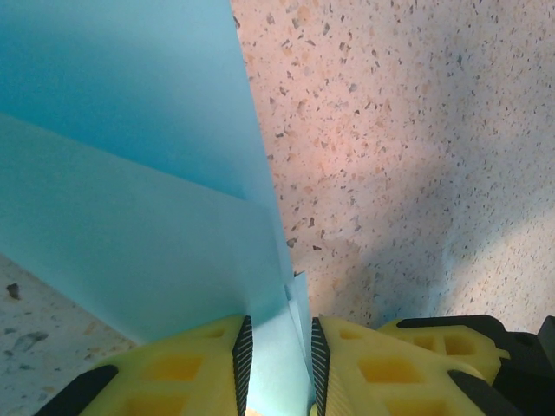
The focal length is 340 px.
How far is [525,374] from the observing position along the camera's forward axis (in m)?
0.110

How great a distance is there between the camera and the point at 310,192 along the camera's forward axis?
0.110 meters

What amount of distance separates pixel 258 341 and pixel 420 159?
0.100 m

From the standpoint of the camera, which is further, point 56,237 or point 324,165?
point 324,165

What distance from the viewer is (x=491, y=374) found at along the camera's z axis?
0.370ft

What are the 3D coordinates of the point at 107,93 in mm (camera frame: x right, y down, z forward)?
(-32, -21, 62)

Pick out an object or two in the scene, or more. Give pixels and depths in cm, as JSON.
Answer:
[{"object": "paper", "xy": [131, 217], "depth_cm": 6.9}]

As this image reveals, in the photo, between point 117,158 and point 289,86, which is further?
point 289,86

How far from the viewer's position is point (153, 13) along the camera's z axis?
64 millimetres

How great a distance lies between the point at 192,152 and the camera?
0.244 feet

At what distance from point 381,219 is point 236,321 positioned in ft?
0.254

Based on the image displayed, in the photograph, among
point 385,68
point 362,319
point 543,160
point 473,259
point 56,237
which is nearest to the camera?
point 56,237

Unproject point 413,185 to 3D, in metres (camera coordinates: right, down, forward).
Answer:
(0.058, -0.010, 0.144)

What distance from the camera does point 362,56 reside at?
0.110 m

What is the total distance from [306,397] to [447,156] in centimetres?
12.0

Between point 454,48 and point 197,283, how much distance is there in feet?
0.460

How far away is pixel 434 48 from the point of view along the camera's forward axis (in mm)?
132

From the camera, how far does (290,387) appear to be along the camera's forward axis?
0.363 ft
